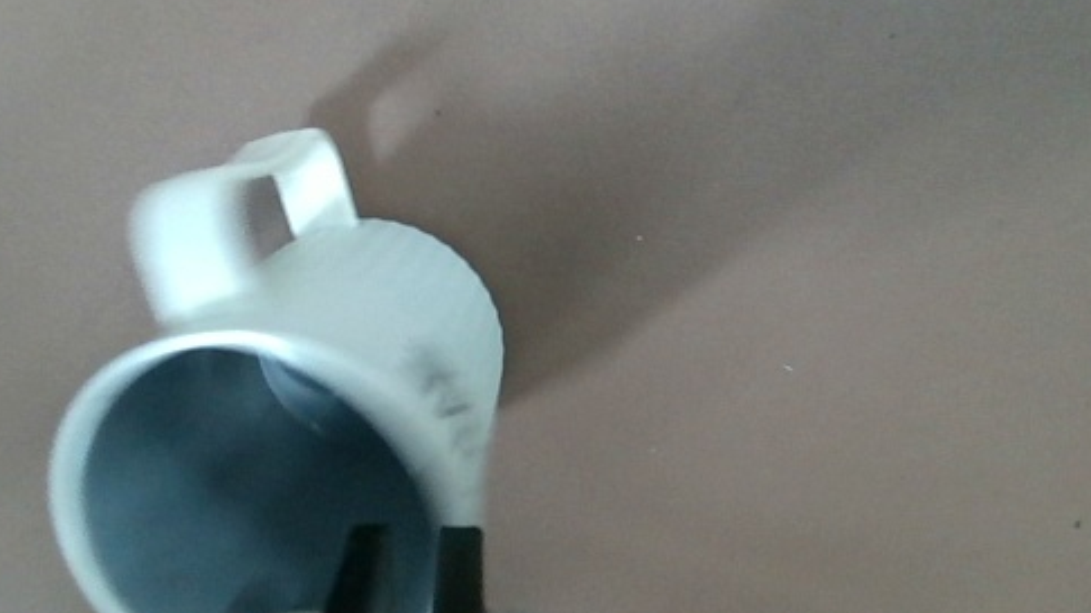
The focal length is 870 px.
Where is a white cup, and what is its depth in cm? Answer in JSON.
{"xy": [216, 463], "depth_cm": 21.1}
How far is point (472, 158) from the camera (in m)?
0.236
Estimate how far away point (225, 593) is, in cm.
19.2
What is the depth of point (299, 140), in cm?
22.6
